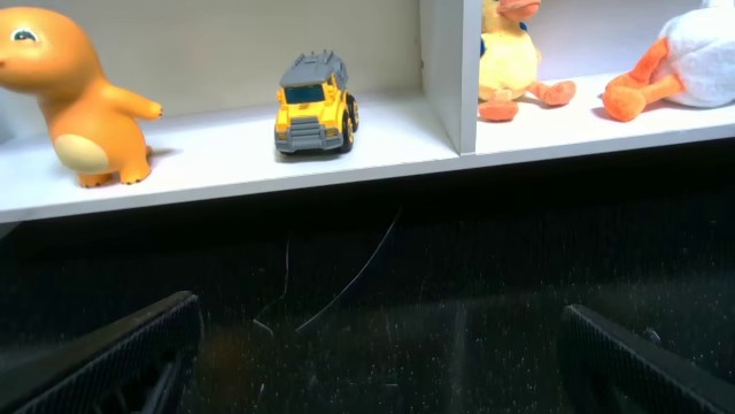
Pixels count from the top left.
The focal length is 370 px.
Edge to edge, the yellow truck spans 0.072 meters.
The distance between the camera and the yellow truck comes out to 0.313 meters.
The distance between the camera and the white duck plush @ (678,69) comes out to 0.291 meters.
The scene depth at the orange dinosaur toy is 0.289 meters.
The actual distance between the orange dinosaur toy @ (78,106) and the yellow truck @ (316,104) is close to 0.186 meters.
